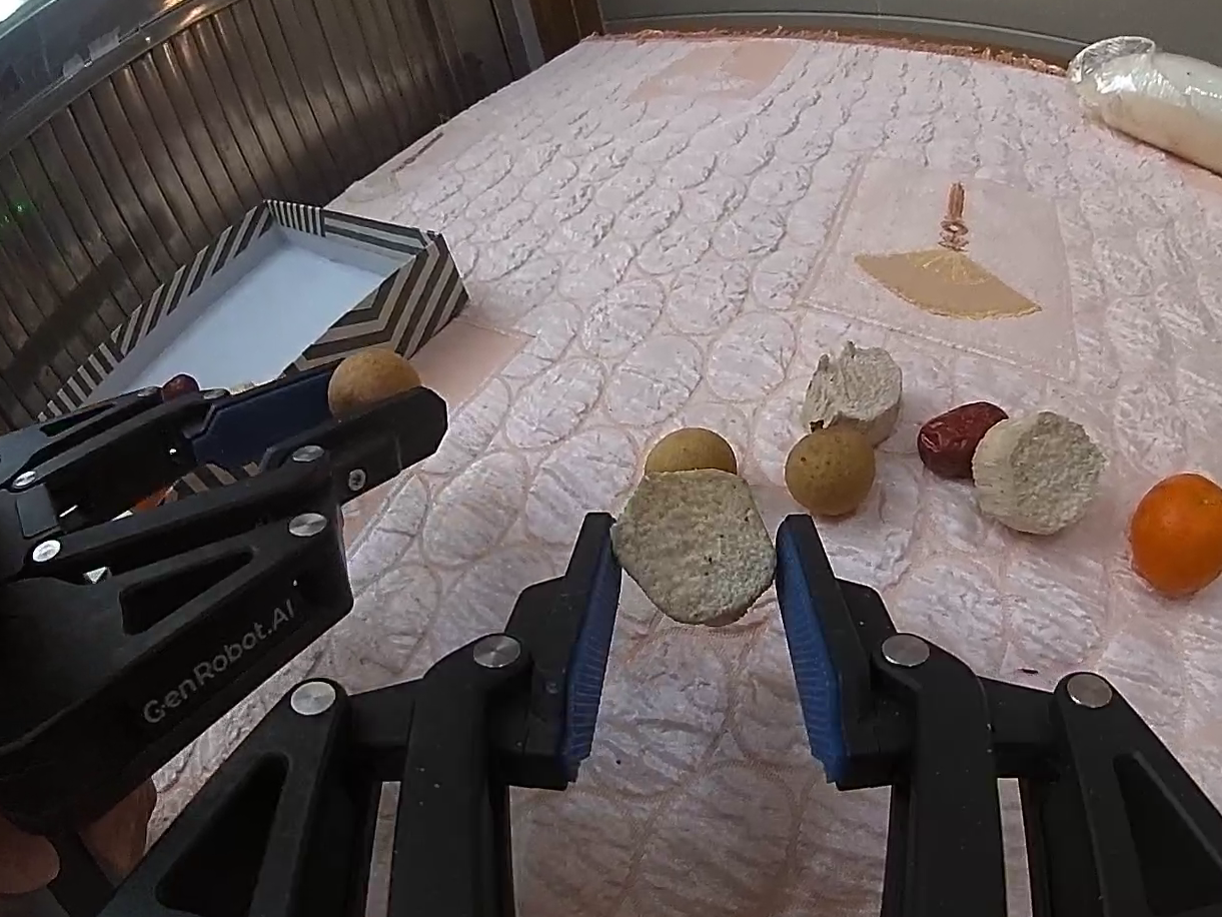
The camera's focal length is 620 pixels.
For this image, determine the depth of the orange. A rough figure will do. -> 112 mm.
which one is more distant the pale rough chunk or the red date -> The red date.
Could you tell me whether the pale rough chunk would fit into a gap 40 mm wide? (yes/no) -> Yes.
